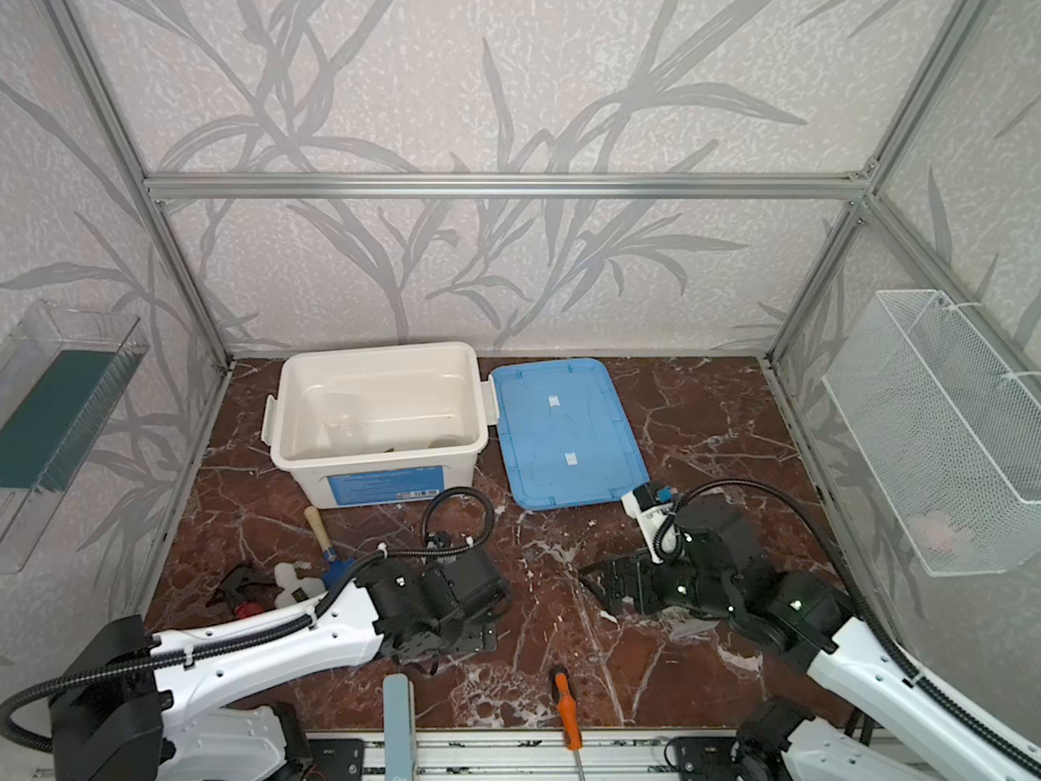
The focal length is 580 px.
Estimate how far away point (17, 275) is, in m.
0.727
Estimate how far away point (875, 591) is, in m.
0.959
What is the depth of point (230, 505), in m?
1.013
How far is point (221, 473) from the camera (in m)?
1.053
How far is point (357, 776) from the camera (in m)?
0.743
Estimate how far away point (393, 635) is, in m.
0.531
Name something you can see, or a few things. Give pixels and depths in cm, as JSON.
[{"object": "white wire mesh basket", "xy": [990, 485], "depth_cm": 62.4}, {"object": "orange handled screwdriver", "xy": [564, 687], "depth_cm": 79.2}, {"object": "aluminium frame profile", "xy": [165, 186], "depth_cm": 95.7}, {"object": "grey teal bar", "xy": [400, 691], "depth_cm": 76.1}]
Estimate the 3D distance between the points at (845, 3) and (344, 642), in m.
1.014
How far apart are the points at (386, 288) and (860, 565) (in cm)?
97.7
